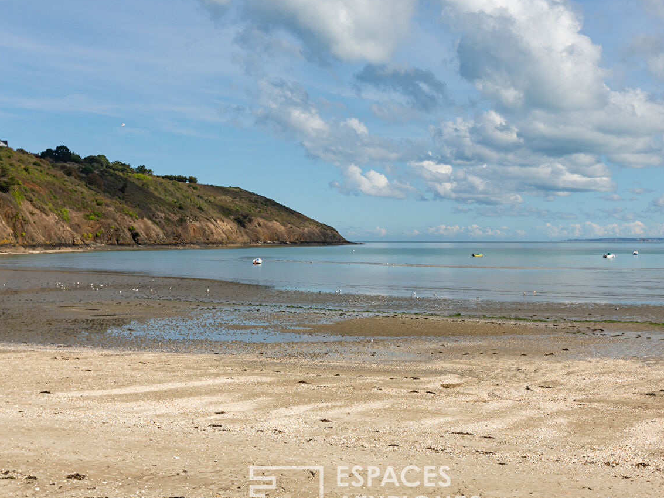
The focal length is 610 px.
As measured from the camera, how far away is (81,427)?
10.8 metres

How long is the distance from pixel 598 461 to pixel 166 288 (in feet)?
143

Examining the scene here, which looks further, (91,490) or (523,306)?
(523,306)

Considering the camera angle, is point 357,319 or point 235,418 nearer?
point 235,418

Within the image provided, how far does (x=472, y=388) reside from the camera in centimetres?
1520

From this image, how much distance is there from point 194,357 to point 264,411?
25.7ft

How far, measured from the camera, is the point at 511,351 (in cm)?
2145

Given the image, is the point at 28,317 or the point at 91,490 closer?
the point at 91,490

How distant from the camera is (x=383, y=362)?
19340 mm

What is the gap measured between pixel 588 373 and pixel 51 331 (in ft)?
68.4

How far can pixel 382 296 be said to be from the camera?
43662 millimetres

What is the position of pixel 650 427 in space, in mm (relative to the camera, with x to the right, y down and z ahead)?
(5990, 3369, 11210)

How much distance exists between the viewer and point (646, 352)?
69.7ft

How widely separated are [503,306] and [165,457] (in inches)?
1211

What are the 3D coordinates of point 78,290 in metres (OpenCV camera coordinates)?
(-17.95, 2.96, 44.33)

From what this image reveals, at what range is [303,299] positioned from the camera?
139 feet

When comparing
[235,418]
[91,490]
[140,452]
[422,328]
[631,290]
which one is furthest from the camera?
[631,290]

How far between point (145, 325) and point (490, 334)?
1551 centimetres

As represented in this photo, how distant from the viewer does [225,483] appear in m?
8.17

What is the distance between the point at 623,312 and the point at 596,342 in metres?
11.6

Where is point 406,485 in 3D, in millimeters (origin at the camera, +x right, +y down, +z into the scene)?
(1003, 3164, 8196)

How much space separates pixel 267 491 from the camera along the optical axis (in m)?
7.93

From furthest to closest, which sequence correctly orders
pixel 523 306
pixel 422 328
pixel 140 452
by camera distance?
1. pixel 523 306
2. pixel 422 328
3. pixel 140 452
